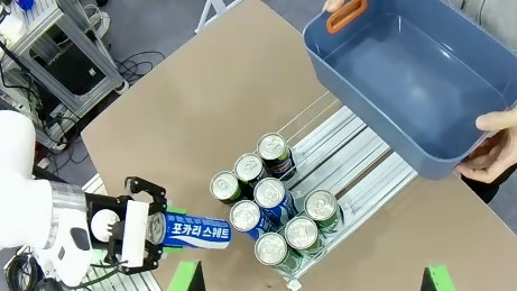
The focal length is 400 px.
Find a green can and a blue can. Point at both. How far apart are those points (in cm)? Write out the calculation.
Green can: at (273, 251), depth ≈ 61.2 cm
Blue can: at (273, 196), depth ≈ 64.5 cm
Difference in the image plane ≈ 8.3 cm
Depth difference = 64.5 − 61.2 = 3.3 cm
Distance = √(difference in the image plane² + depth difference²) = √(8.3² + 3.3²) = 8.9 cm
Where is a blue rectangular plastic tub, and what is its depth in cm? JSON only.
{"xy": [399, 55], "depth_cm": 62.4}
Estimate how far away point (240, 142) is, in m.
0.859
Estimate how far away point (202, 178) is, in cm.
84.3
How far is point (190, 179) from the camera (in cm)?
84.8
